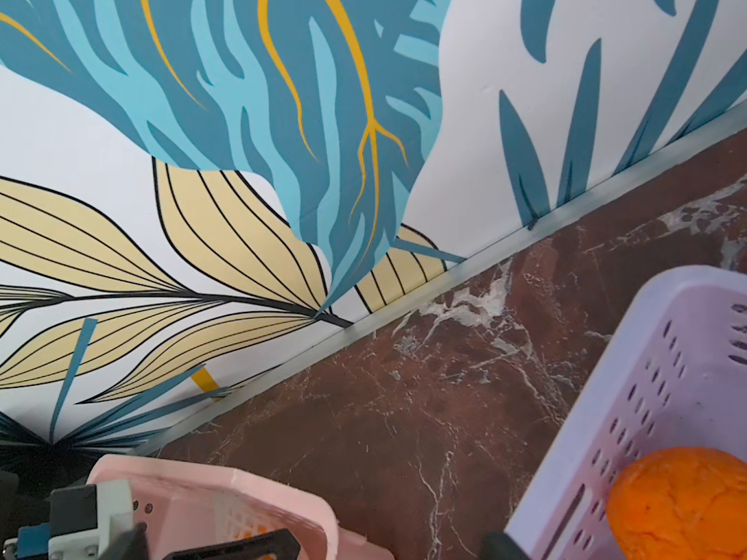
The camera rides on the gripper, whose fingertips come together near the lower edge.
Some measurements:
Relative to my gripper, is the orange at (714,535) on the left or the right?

right

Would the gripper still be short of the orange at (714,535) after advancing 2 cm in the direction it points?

yes

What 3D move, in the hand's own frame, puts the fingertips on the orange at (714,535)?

right: 14.4 cm, down: 5.8 cm and forward: 4.9 cm

